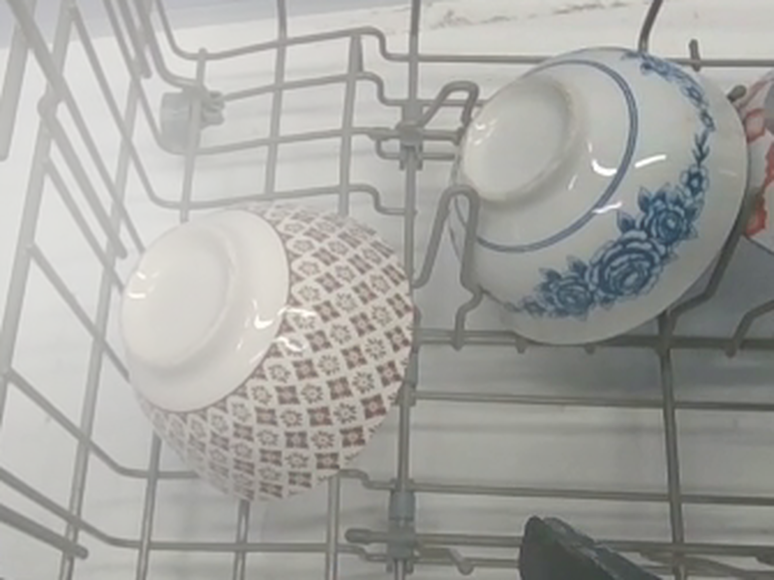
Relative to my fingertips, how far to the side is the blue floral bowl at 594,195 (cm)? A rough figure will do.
right by 11
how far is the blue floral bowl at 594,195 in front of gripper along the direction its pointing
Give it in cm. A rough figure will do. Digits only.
17
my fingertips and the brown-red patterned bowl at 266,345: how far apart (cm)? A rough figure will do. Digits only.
11
